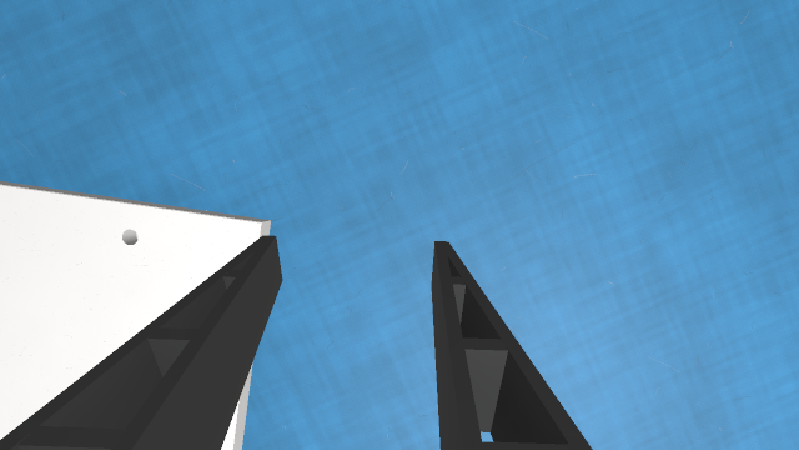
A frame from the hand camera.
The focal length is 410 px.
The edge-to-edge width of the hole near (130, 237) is 0.8 centimetres.
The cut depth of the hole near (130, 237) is 1.1 centimetres.
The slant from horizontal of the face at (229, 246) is 0°.
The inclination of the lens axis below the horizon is 86°.
